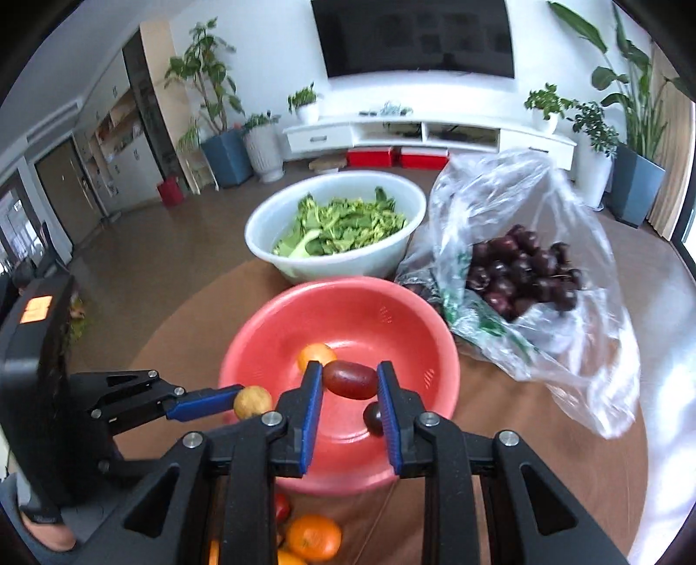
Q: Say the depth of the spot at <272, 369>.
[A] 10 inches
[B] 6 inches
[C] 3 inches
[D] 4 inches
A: [A] 10 inches
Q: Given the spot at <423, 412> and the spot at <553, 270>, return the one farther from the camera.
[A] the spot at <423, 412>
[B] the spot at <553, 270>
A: [B] the spot at <553, 270>
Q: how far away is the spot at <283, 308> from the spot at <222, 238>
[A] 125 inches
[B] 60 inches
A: [B] 60 inches
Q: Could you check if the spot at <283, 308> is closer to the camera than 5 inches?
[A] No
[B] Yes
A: [A] No
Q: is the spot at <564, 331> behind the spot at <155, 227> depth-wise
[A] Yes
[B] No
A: [B] No
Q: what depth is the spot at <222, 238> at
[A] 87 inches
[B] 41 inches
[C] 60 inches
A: [C] 60 inches
